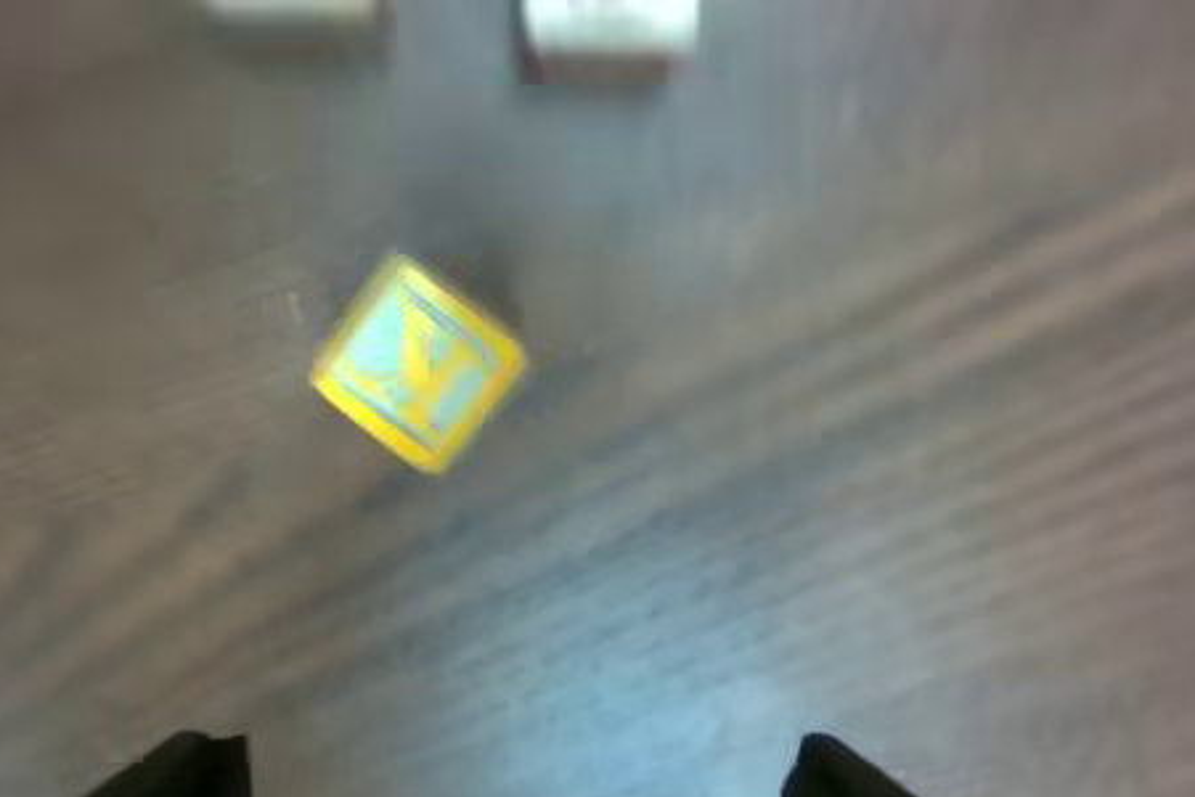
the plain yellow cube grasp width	1.2 in
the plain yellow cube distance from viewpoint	6.2 in
